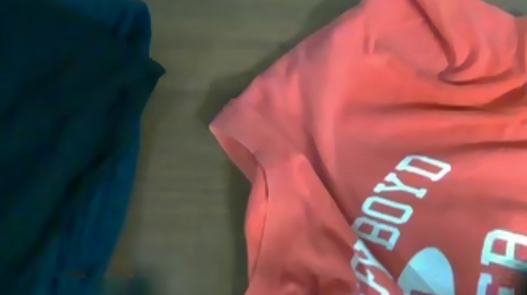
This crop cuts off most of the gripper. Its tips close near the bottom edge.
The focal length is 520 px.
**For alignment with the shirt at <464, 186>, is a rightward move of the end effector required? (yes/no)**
yes

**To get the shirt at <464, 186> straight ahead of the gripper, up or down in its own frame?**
Move down.

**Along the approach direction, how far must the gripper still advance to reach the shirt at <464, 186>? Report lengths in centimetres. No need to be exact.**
That'd be 31 centimetres.

